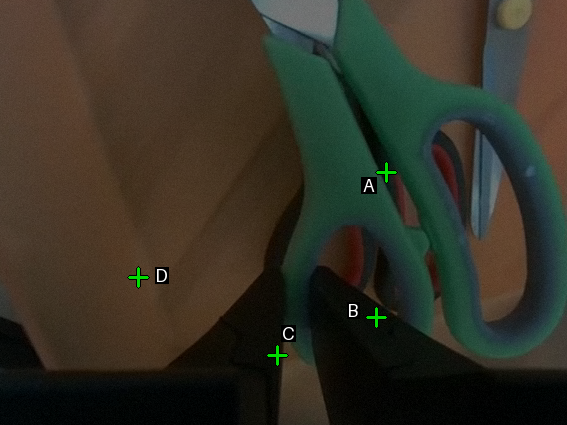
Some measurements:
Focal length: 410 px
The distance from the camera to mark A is 101 mm.
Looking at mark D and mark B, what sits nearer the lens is mark B.
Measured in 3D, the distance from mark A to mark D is 94 mm.
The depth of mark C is 65 mm.
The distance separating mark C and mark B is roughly 22 mm.
